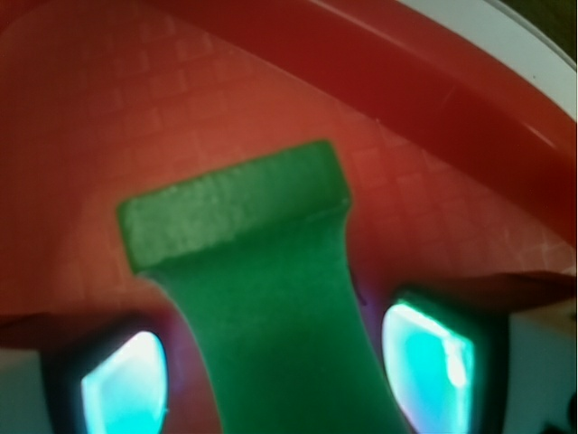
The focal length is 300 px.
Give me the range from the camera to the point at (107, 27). 90 mm
